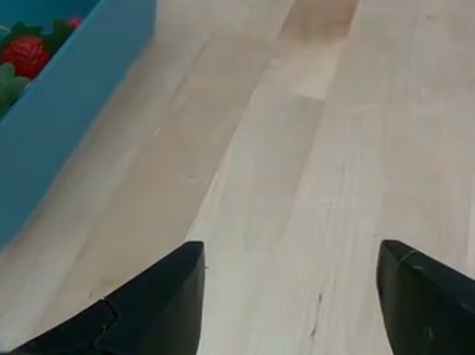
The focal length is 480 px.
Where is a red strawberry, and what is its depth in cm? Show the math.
Pixel: (24, 52)
Opposite edges: (15, 68), (38, 37)
Apparent size = sqrt((38 - 15)**2 + (68 - 37)**2) = 39 px
Actual size ~ 2.4 cm
Depth = focal length * actual size / apparent size = 480 * 2.4 / 39 = 29.5 cm
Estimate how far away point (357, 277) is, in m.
0.236
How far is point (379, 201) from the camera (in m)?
0.263
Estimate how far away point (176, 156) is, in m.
0.280
